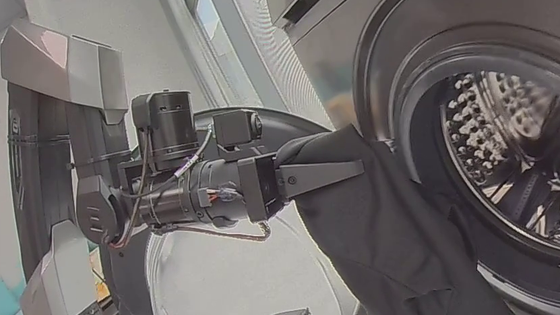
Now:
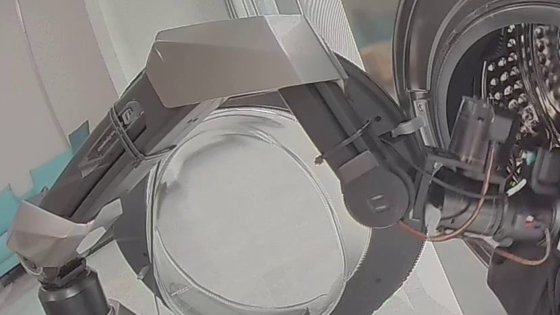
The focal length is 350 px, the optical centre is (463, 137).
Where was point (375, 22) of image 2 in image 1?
[335, 84]
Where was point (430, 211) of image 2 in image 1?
moved
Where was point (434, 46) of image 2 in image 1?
[391, 98]
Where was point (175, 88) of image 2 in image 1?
moved
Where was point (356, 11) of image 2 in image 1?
[317, 75]
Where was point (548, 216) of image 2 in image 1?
moved
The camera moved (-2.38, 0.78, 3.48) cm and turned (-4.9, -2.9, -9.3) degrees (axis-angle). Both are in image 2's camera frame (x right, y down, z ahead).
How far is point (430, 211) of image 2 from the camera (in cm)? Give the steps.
Match in image 1: it moved, so can't triangulate
Estimated depth ≈ 30.6 cm
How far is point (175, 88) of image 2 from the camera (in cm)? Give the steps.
Match in image 1: it moved, so can't triangulate
Estimated depth ≈ 22.5 cm
